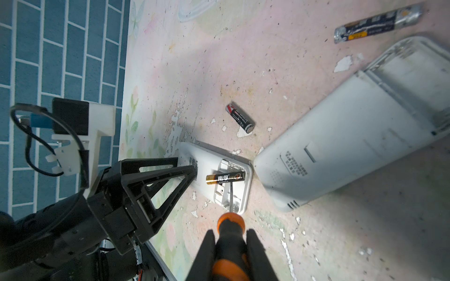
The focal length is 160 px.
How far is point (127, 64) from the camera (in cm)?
47.4
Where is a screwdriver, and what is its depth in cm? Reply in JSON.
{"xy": [230, 220], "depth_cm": 9.7}
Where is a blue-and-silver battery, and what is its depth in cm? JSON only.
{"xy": [377, 23], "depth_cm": 10.4}
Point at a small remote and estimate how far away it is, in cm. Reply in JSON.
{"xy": [209, 158], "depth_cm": 20.0}
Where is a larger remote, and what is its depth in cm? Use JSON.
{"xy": [341, 136], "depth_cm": 10.8}
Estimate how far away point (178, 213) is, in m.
0.269
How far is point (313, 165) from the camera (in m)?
0.119
